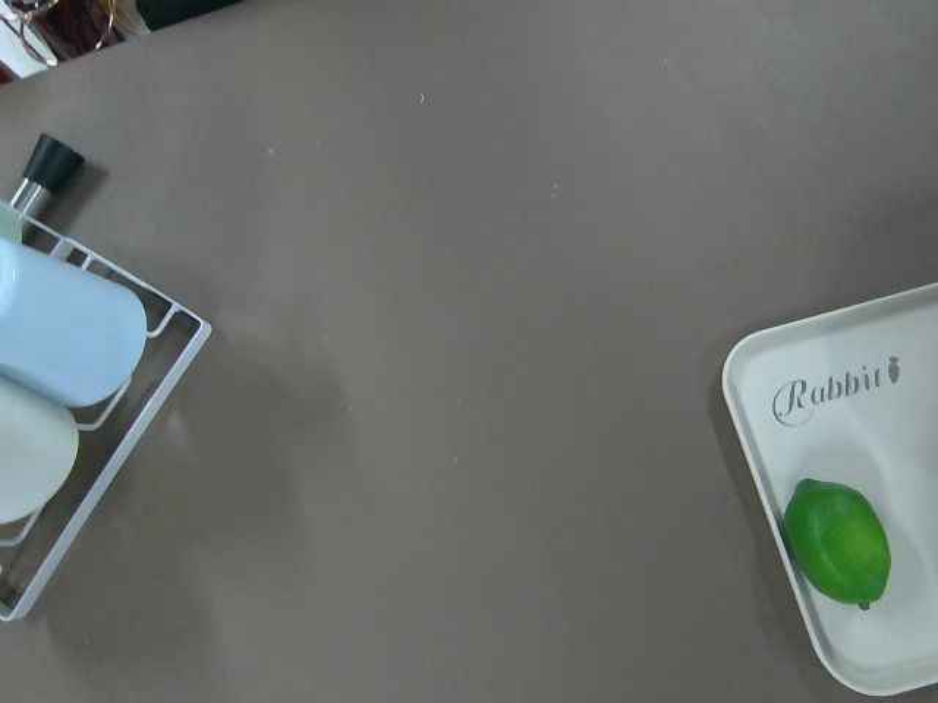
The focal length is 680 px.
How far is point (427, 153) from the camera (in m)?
0.496
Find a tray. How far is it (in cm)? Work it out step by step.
Pixel: (831, 394)
Endpoints: (830, 312), (830, 671)
Size in the image = 671 - 312 = 359 px
Real size ~ 21.8 cm
Depth = focal length * real size / size in the image = 680 * 21.8 / 359 = 41.3 cm
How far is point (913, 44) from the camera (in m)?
0.486
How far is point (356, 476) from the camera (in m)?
0.447
